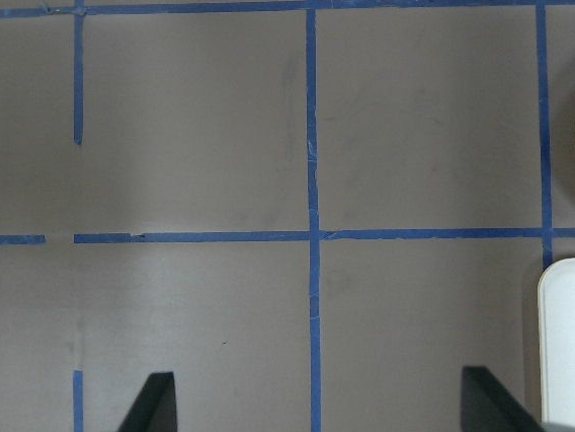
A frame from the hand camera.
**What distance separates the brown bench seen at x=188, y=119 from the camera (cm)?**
48.2 cm.

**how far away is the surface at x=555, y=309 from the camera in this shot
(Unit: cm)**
47.4 cm.

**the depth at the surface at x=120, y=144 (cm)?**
48.2 cm.

